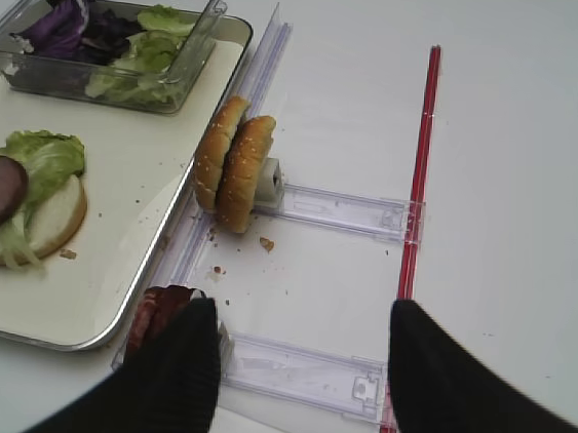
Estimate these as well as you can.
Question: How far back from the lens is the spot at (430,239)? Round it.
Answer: The estimated depth of the spot at (430,239) from the camera is 39 cm.

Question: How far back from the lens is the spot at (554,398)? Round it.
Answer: The estimated depth of the spot at (554,398) from the camera is 32 cm.

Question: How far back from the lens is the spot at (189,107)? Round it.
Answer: The estimated depth of the spot at (189,107) from the camera is 48 cm.

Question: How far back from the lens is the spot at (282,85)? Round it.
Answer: The estimated depth of the spot at (282,85) from the camera is 49 cm.

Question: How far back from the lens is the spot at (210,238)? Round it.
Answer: The estimated depth of the spot at (210,238) from the camera is 40 cm.

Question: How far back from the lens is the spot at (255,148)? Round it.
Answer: The estimated depth of the spot at (255,148) from the camera is 34 cm.

